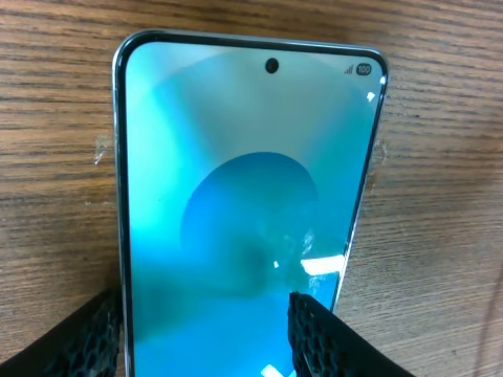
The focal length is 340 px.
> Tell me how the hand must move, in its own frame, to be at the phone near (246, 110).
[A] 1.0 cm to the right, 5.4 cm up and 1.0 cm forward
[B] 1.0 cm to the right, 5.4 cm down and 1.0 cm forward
A
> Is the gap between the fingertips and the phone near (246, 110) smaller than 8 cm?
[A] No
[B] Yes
B
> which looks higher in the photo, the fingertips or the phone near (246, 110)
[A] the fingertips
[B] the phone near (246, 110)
B
